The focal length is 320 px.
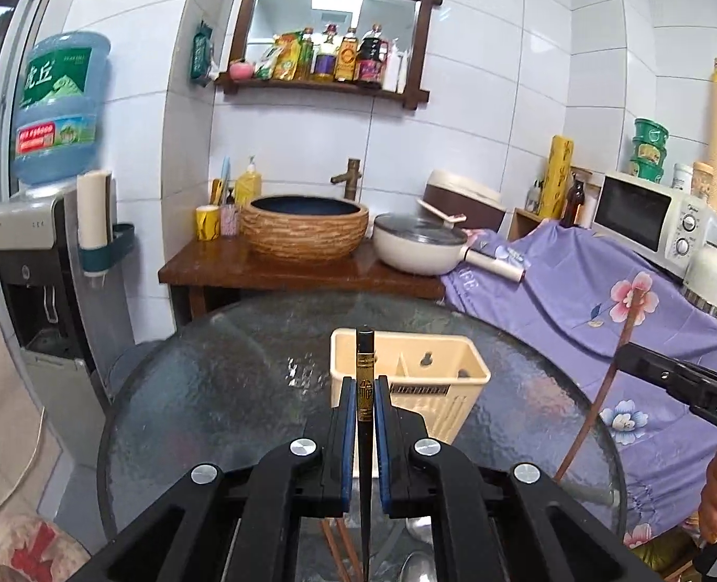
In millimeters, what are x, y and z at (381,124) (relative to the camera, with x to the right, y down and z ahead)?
(81, -624, 1089)

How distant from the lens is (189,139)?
833 millimetres

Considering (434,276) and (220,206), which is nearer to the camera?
(434,276)

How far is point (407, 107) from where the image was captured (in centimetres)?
104.0

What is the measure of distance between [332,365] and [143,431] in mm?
286

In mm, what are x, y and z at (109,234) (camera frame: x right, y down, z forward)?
(-575, -136, 568)

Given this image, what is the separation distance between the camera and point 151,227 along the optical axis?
750 millimetres

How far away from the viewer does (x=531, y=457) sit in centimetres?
35.3

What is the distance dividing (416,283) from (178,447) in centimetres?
70.2

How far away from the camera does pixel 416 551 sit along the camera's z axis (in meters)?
0.236

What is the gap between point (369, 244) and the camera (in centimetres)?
113.0

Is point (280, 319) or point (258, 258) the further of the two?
point (258, 258)

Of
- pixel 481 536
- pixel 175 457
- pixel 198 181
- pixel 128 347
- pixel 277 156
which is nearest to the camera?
pixel 481 536

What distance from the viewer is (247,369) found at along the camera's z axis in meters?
0.467

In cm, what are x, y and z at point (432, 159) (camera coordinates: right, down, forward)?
(28.7, -51.8, 116.8)

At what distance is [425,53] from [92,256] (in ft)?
4.062

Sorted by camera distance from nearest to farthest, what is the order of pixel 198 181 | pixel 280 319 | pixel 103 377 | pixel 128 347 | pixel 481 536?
pixel 481 536 → pixel 280 319 → pixel 103 377 → pixel 128 347 → pixel 198 181

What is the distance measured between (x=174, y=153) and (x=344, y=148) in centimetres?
61.2

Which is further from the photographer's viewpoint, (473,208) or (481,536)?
(473,208)

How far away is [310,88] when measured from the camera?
96.1cm

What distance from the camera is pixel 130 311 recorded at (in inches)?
33.11

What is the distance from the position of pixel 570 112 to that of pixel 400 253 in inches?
44.89

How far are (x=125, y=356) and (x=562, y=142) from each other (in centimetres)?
173.2
